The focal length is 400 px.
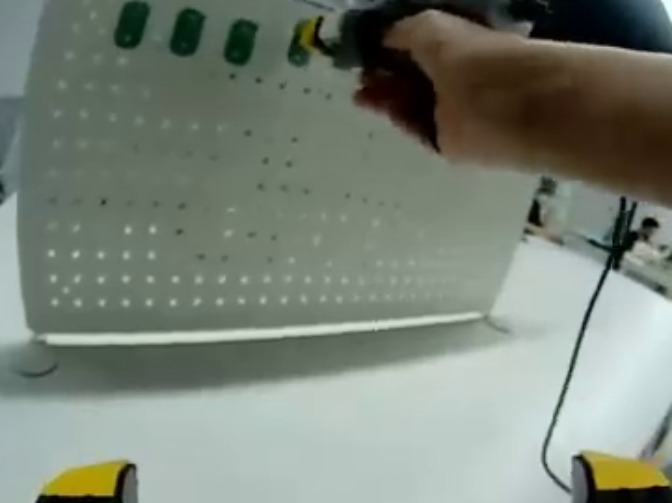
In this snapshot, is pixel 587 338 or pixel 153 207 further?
pixel 587 338

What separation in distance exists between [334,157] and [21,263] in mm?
343

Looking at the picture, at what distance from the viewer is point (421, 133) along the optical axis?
0.232 m

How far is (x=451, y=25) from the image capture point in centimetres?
16.6

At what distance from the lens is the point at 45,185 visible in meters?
0.285

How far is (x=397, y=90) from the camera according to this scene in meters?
0.240

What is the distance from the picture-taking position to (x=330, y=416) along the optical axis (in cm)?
35.3

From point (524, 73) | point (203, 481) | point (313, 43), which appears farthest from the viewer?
point (313, 43)

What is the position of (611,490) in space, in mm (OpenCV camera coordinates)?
(71, 60, 69)

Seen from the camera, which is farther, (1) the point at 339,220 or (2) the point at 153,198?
(1) the point at 339,220

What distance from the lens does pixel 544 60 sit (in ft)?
0.416

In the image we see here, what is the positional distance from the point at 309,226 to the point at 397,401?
0.697ft

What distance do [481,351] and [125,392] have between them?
47.2 cm

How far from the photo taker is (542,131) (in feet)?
0.440

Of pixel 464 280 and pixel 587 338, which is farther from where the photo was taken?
pixel 587 338

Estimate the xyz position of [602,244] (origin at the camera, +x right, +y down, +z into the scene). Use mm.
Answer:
(1406, -58, 1761)

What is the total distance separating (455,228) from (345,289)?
189 mm

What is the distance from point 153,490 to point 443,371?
1.201ft

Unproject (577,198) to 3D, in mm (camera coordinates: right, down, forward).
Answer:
(3017, -714, 4282)

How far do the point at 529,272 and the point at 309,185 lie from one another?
36.32 inches

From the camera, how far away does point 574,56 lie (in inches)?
4.72

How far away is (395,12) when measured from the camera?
0.670 ft

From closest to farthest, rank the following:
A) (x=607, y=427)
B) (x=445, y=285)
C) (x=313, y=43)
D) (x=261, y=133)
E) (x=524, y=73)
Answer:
(x=524, y=73) → (x=313, y=43) → (x=261, y=133) → (x=607, y=427) → (x=445, y=285)
